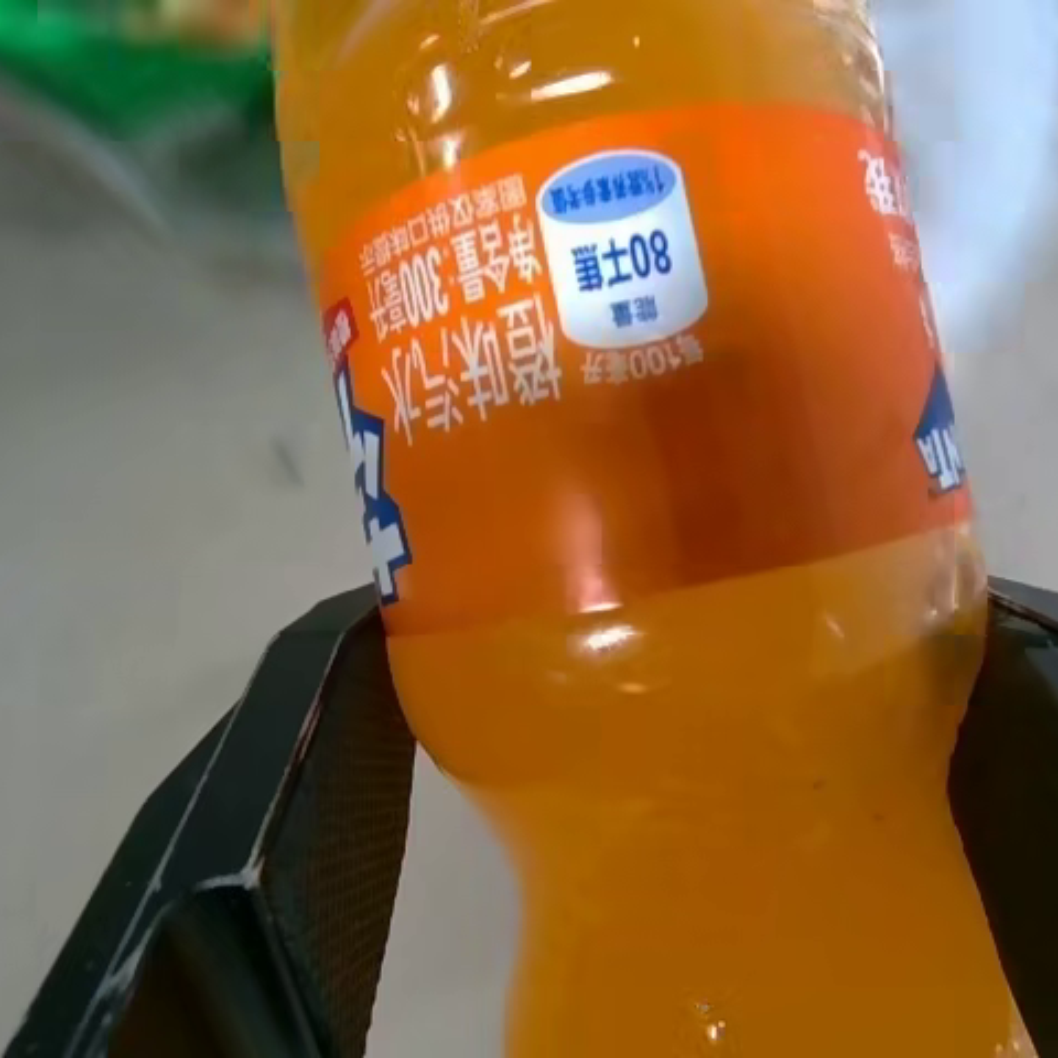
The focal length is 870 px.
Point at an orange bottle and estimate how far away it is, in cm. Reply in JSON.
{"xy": [609, 236], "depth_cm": 6.5}
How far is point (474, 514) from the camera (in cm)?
6.9
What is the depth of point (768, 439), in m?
0.067
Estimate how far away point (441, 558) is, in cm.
7.1
